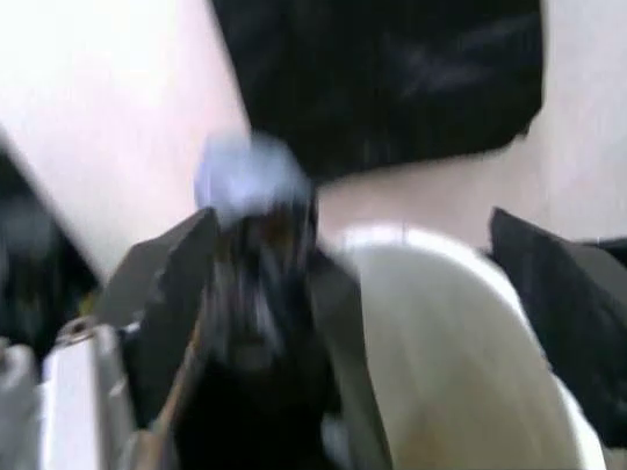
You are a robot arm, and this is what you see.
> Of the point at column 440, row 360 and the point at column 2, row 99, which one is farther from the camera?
The point at column 2, row 99.
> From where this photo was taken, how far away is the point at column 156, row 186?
58.0 cm.
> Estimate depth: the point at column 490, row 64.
33.8 cm.
